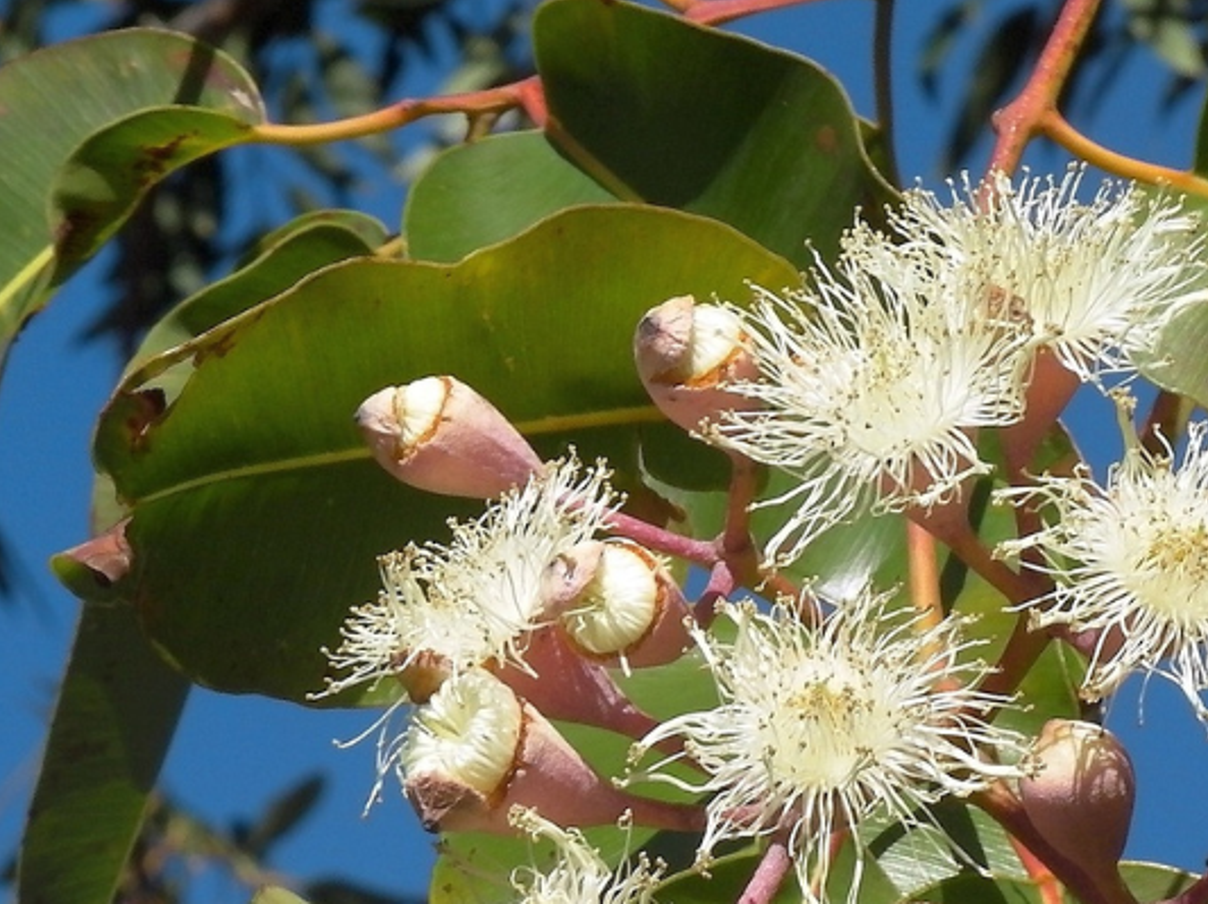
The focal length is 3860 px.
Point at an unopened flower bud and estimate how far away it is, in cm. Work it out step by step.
Position in the image: (508, 766)
Edge pixels: (409, 732), (699, 825)
Apparent size = √((699 - 409)² + (825 - 732)²) = 305 px
Real size ≈ 2.8 cm
Depth = focal length × real size / apparent size = 3860 × 2.8 / 305 = 35.4 cm
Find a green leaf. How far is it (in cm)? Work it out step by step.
Position in the image: (307, 467)
Edge pixels: (128, 581), (710, 223)
Apparent size = √((710 - 128)² + (581 - 223)²) = 683 px
Real size ≈ 7.1 cm
Depth = focal length × real size / apparent size = 3860 × 7.1 / 683 = 40.1 cm
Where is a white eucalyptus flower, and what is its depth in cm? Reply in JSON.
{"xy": [1186, 560], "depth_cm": 35.2}
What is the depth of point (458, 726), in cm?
35.7
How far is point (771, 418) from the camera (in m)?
0.36
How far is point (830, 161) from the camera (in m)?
0.40
